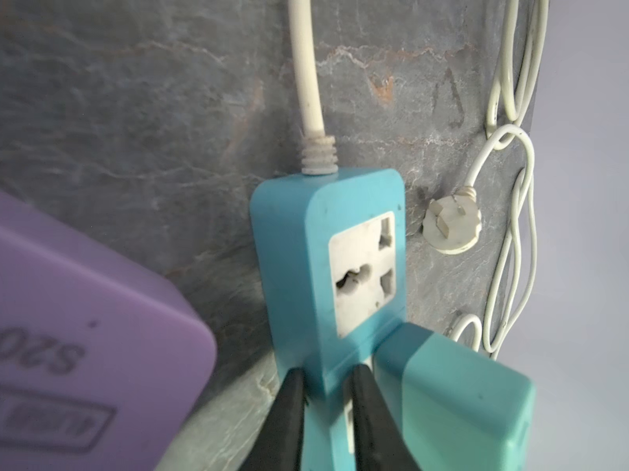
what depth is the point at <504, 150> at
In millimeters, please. 263 mm
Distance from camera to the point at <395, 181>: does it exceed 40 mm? Yes
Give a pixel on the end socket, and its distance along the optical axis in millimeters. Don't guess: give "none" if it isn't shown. <365, 273>, 92 mm
